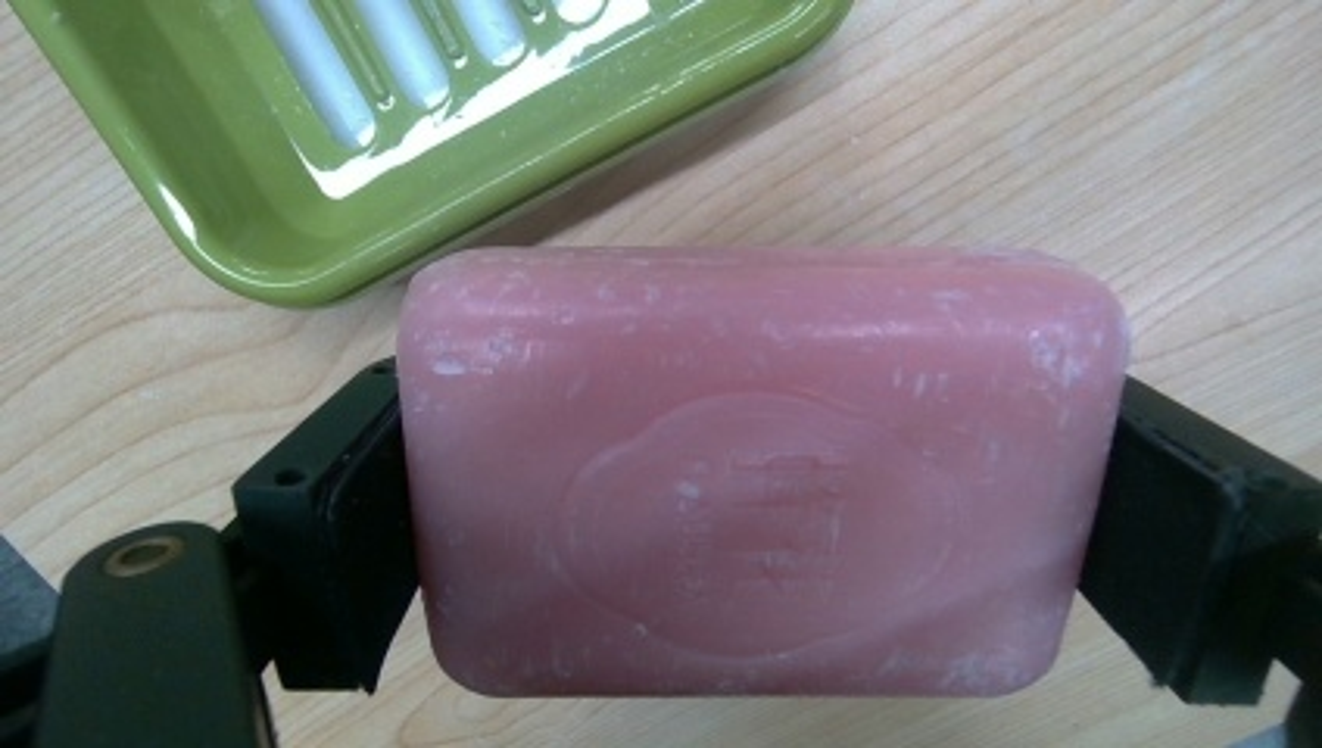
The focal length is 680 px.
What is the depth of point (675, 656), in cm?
7.7
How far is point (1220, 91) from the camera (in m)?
0.148
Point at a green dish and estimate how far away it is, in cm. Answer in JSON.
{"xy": [310, 179], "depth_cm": 13.7}
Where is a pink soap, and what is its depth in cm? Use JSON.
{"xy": [759, 444], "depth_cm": 6.8}
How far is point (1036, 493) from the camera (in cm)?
7.1
